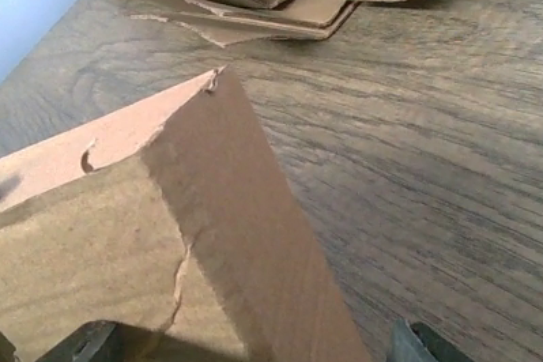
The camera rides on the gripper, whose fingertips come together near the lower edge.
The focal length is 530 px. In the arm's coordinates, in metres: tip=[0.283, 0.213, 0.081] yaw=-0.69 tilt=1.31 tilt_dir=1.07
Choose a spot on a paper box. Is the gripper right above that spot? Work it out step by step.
Paper box: pixel (168, 230)
Going straight down, the gripper lands at: (253, 353)
Gap right in the image ≈ 0.005 m (as if seen from straight overhead; perspective puts the point's pixel left of the landing spot)
Gap up in the image ≈ 0.004 m
Image right, in the arm's axes = (cos(yaw), sin(yaw)) = (cos(-0.69), sin(-0.69)) = (0.771, -0.637)
Image up, in the arm's axes = (-sin(yaw), cos(yaw)) = (0.637, 0.771)
Move = gap right × image right + gap up × image up = 0.005 × (0.771, -0.637) + 0.004 × (0.637, 0.771) = (0.006, 0.000) m
Target = tip + move = (0.283, 0.213) + (0.006, 0.000) = (0.289, 0.213) m
Distance to move = √(0.006² + 0.000²) = 0.006 m
Lined up (within 0.02 m)? 0.006 < 0.02, so yes
